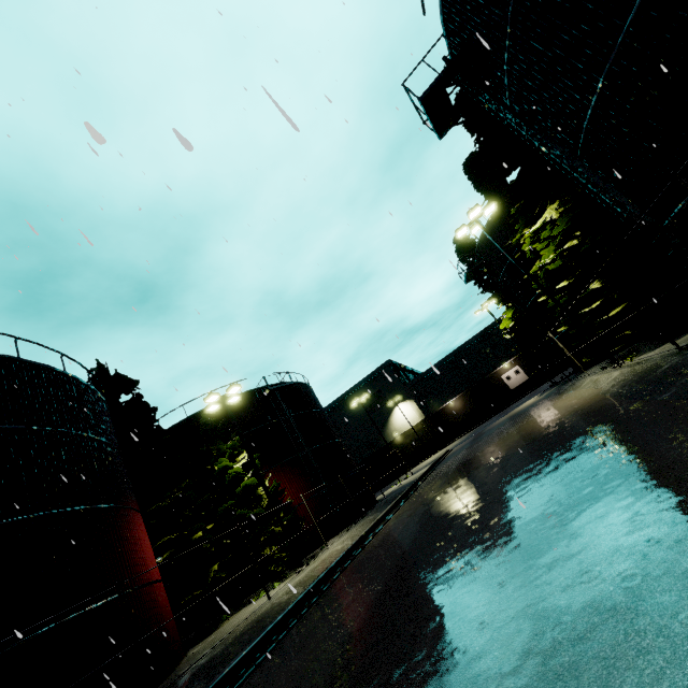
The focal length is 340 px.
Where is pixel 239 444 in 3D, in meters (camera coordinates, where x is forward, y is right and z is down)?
(21.17, -6.45, 6.19)

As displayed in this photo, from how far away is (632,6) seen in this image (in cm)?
662

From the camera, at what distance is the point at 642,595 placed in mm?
2576

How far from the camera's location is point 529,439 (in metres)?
12.4

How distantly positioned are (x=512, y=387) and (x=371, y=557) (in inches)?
1955

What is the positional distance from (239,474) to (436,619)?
17709mm

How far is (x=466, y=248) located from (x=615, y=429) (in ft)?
107

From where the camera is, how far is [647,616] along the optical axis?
93.4 inches

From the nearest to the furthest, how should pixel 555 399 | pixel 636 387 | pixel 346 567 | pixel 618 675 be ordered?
pixel 618 675, pixel 636 387, pixel 346 567, pixel 555 399

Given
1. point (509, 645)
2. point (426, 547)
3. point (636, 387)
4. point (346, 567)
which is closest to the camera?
point (509, 645)

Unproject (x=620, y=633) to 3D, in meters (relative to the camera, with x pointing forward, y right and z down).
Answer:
(2.38, 1.91, 2.00)

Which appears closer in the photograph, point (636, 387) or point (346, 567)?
point (636, 387)

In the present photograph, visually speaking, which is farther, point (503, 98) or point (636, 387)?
point (503, 98)

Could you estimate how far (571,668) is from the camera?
7.74ft

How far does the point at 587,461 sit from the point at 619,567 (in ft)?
12.2

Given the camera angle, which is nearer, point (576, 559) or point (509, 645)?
point (509, 645)

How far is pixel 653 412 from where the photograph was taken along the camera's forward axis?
257 inches

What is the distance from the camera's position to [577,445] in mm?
7598

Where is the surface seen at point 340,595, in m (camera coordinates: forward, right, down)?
(8.14, -0.09, 5.94)

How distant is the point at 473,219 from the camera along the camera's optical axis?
61.7 feet

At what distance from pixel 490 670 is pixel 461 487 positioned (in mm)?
9549

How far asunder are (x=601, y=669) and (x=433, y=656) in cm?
182

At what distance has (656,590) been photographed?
2533mm
